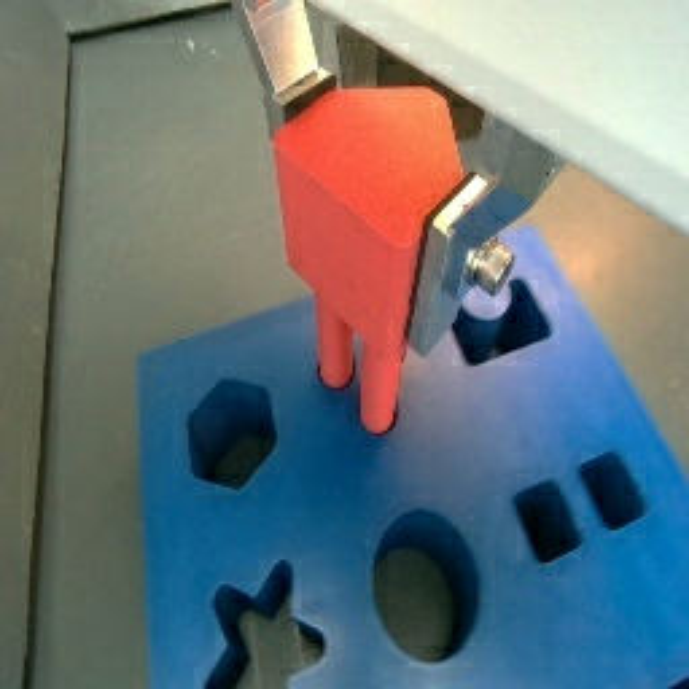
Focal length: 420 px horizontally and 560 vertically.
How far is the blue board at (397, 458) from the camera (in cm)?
18.9
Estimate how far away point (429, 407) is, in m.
0.20
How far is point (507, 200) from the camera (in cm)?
9.9
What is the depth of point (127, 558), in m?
0.22
